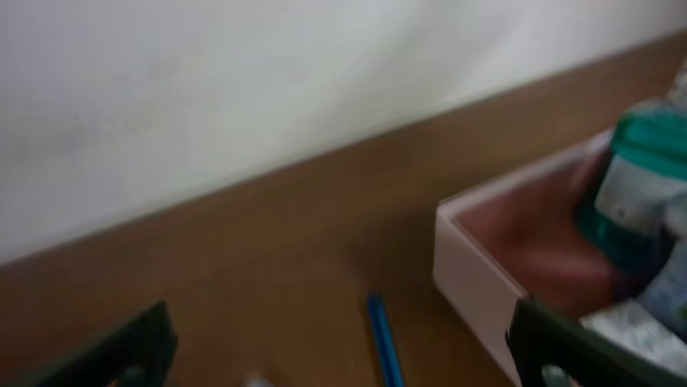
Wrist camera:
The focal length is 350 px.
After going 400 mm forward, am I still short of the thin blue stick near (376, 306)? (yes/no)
No
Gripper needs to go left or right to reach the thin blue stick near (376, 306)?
Right
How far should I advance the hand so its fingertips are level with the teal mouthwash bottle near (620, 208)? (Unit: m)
0.183 m
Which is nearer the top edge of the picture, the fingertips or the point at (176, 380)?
The fingertips
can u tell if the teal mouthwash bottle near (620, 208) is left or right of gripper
Right
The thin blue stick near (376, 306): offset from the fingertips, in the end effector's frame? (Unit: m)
Right 0.029 m / down 0.154 m / forward 0.163 m
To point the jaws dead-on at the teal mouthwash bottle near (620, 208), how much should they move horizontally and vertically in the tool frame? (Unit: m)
Right 0.231 m / down 0.064 m
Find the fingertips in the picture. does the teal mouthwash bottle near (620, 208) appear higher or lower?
Higher
